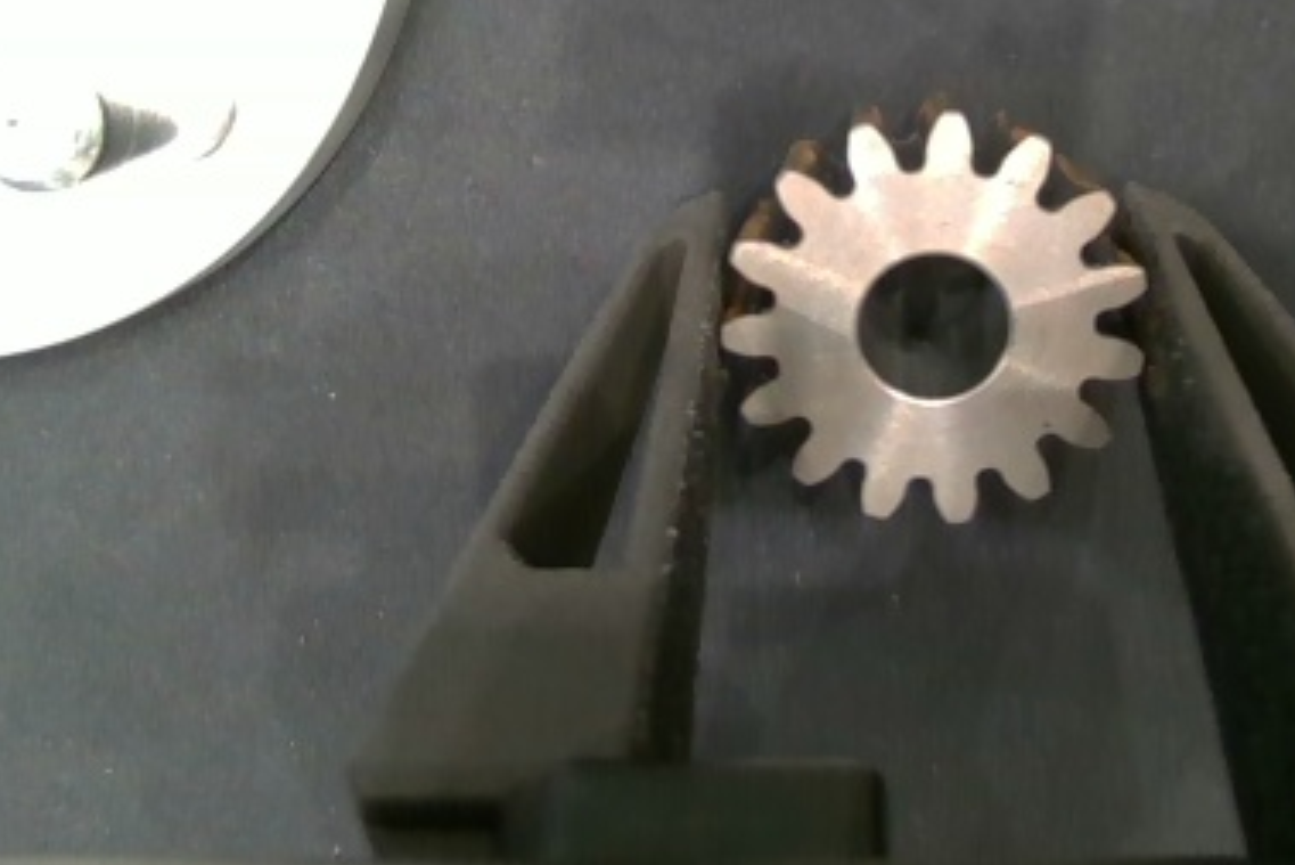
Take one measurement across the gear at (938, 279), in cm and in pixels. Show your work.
Physical size ≈ 3.8 cm
Edge pixels: (922, 477), (952, 109)
Size in pixels = sqrt((952 - 922)^2 + (477 - 109)^2) = 369 px
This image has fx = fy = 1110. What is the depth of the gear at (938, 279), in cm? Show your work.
Depth = focal length * physical size / size in pixels = 1110 * 3.8 / 369 = 11.4 cm
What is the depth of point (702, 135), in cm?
13.3
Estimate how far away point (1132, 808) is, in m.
0.152
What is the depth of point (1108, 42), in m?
0.128
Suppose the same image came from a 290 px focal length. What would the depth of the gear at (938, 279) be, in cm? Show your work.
Depth = focal length * physical size / size in pixels = 290 * 3.8 / 369 = 3.0 cm
